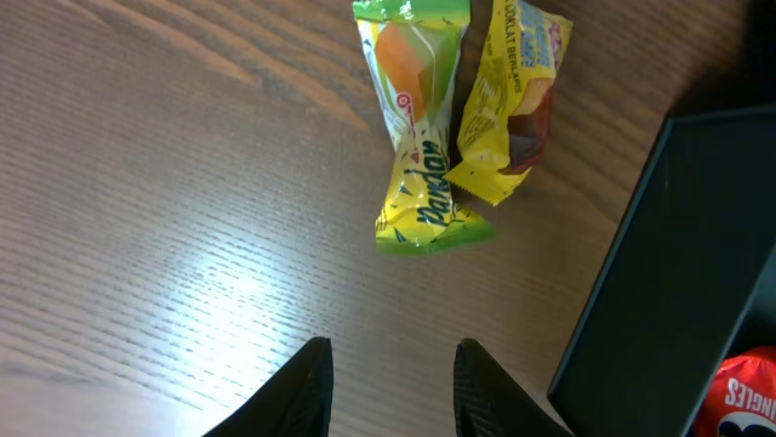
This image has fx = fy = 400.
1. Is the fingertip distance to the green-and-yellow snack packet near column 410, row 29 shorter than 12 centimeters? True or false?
False.
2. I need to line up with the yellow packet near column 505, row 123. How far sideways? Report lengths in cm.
Measured left/right from the fingertips, the yellow packet near column 505, row 123 sits 5.4 centimeters right.
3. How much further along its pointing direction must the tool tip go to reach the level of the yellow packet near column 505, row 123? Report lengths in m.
Only counting the approach direction, the yellow packet near column 505, row 123 is forward of the fingertip plane by 0.114 meters.
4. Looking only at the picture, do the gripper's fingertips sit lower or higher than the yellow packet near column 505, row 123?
The gripper's fingertips are lower in the picture.
